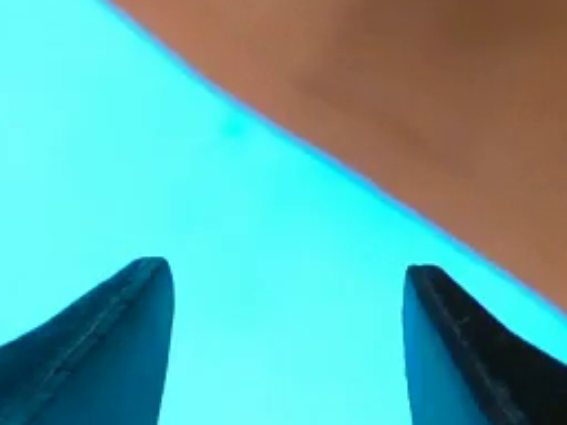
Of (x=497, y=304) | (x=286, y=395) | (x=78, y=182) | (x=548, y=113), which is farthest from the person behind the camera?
(x=286, y=395)

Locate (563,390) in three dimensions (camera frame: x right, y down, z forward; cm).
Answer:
(2.8, 1.8, 8.7)

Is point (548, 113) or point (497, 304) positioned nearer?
point (548, 113)

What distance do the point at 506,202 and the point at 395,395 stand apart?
3.05 inches

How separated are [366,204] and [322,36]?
4.5 cm

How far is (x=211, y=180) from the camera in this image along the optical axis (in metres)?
0.22

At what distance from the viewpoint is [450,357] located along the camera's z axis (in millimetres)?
98

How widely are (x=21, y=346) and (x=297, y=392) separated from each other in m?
0.17

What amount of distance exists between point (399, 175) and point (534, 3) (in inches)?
2.08

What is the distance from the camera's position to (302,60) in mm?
191

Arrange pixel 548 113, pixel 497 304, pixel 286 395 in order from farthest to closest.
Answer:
pixel 286 395 > pixel 497 304 > pixel 548 113

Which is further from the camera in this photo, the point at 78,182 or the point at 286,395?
the point at 286,395

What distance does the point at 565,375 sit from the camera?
9.2 cm

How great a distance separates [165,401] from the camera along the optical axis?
28.5 cm

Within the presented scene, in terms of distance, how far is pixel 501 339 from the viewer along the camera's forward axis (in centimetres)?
10.3

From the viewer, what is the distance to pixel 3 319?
0.936 feet

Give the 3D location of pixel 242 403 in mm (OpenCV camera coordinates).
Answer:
(-12, 60, 273)

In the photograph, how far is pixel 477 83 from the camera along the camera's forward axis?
0.18m

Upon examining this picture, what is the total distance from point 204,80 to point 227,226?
44mm

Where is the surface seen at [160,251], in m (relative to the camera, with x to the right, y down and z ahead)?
(-0.034, 0.011, 0.243)

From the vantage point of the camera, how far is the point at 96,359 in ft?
0.34

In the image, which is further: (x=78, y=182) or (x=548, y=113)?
(x=78, y=182)

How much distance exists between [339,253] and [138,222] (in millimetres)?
57
